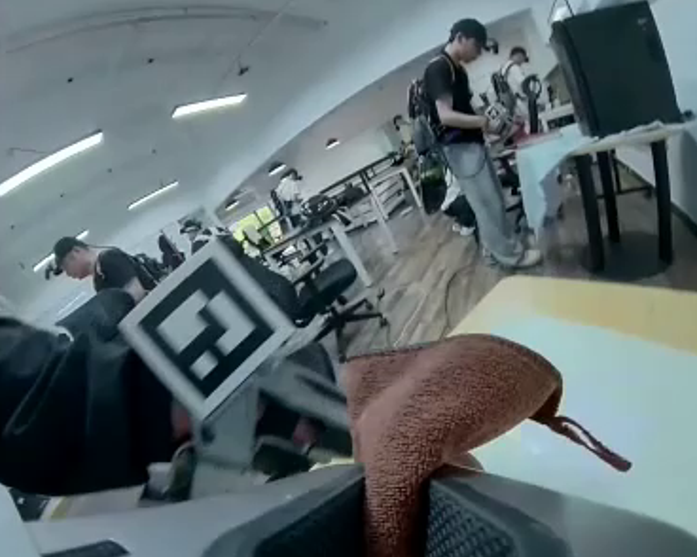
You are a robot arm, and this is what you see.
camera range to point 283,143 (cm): 507.7
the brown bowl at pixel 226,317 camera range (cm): Not visible
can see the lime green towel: 0
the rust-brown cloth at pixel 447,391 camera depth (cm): 8.3
